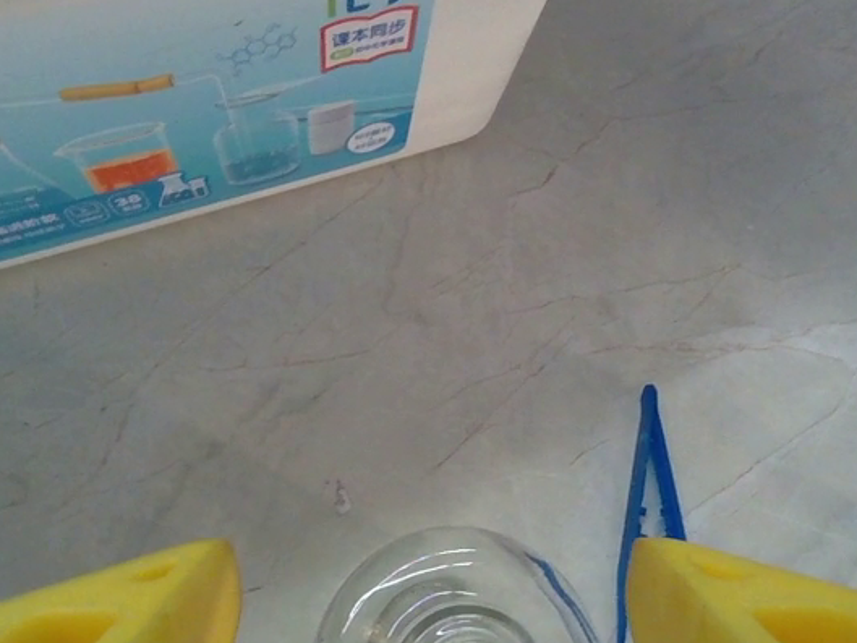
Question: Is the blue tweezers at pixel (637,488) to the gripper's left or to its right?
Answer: Right for the blue tweezers at pixel (637,488).

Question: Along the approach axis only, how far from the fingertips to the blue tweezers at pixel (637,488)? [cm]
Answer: 11.3 cm from the fingertips.

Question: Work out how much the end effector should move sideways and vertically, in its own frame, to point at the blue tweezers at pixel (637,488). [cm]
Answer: Shift 7.5 cm right and 7.9 cm down.

